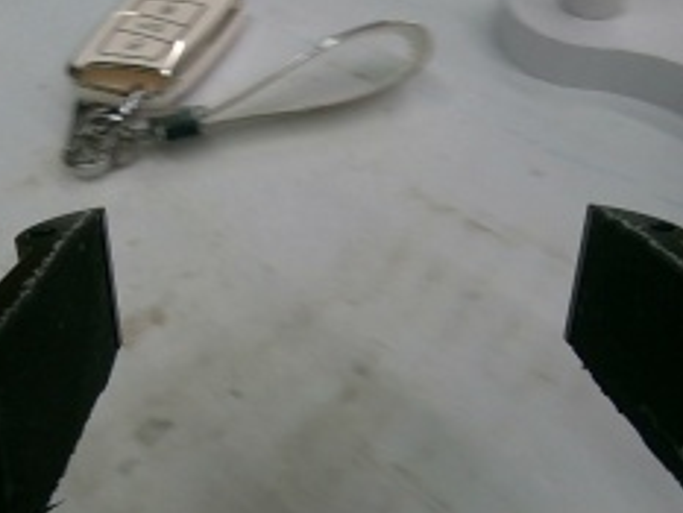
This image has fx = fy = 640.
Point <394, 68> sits 0.224 meters from the camera.
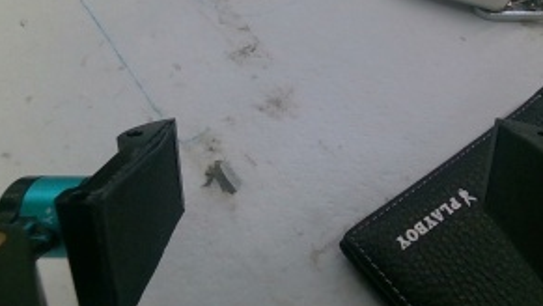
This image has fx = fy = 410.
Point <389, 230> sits 0.132 meters from the camera.
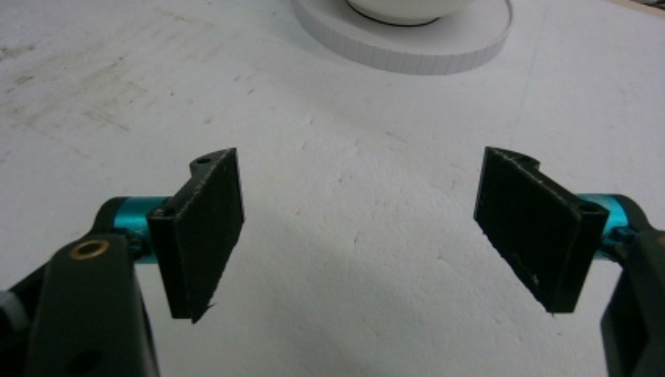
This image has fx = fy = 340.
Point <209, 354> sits 0.120 meters from the camera.
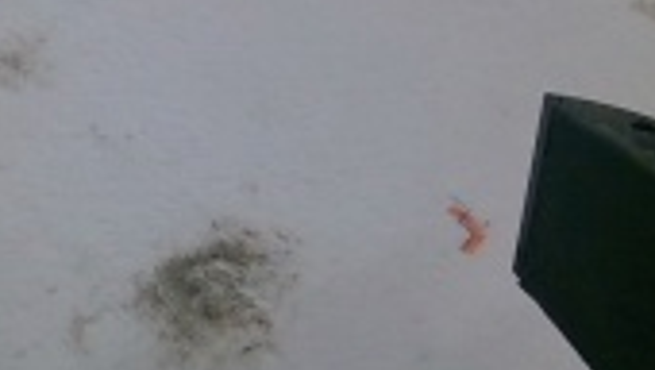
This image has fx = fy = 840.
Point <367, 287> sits 0.168 meters from the camera.
